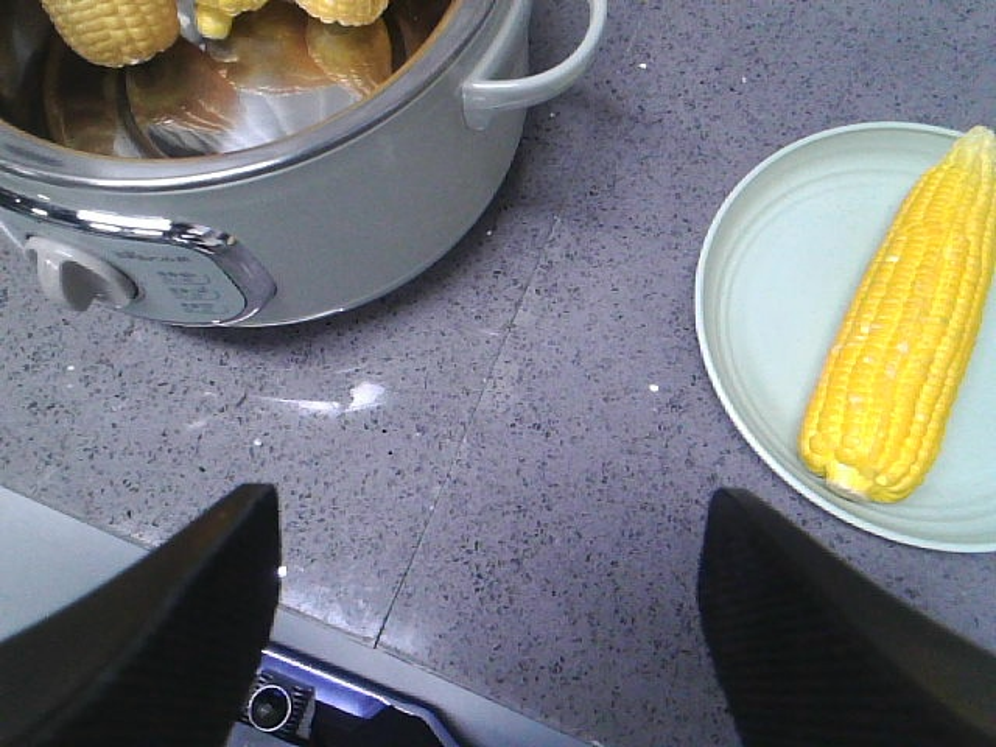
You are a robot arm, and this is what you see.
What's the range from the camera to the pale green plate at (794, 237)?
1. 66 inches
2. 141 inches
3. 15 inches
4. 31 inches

3

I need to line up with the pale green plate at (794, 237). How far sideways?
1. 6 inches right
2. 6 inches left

1

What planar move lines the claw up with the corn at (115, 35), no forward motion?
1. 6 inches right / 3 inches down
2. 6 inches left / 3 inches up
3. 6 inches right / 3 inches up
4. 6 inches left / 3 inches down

2

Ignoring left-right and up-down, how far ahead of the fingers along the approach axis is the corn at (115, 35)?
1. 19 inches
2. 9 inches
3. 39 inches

2

